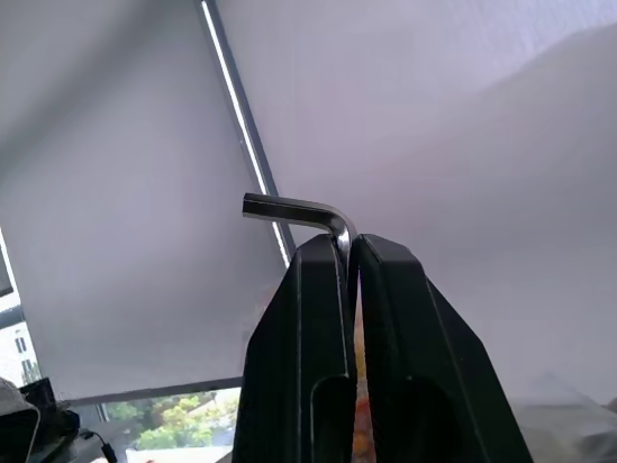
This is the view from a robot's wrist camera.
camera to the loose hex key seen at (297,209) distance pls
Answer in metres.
about 0.105 m

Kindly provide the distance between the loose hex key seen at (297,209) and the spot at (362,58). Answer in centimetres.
about 63.9 cm

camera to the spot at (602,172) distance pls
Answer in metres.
about 0.520 m

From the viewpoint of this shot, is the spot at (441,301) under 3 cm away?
no

